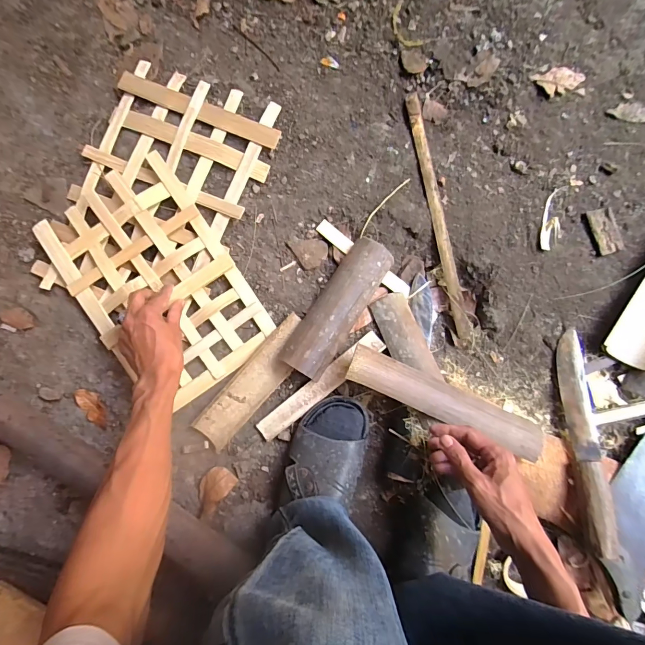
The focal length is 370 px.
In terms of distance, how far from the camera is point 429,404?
50.4cm

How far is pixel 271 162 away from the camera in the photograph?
58.5 cm

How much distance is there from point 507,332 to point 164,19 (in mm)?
759

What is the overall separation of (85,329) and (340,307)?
0.41 metres

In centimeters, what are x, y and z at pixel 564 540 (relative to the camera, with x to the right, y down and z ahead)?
(34.9, 31.5, 53.0)

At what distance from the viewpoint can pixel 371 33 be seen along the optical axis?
1.907ft

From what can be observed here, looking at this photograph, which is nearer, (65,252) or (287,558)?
(287,558)

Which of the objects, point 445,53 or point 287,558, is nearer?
point 287,558

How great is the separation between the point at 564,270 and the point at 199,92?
630 mm

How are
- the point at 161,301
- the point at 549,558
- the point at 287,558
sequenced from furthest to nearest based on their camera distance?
the point at 161,301
the point at 549,558
the point at 287,558

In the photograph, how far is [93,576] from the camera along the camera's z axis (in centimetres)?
28.4

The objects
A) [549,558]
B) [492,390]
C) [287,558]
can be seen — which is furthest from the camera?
[492,390]

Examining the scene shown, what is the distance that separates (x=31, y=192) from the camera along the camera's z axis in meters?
0.59

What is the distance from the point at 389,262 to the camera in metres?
0.57

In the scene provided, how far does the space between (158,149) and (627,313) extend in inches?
30.74

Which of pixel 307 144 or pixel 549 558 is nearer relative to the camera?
pixel 549 558

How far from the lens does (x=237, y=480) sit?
55.9 cm

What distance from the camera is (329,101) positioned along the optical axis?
1.924ft

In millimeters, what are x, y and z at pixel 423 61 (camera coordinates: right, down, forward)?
(158, -409, 576)

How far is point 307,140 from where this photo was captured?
1.916ft

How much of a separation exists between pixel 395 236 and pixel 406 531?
1.447 feet

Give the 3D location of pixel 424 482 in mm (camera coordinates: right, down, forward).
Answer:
(147, 230, 530)

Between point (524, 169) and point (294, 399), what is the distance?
0.51 metres
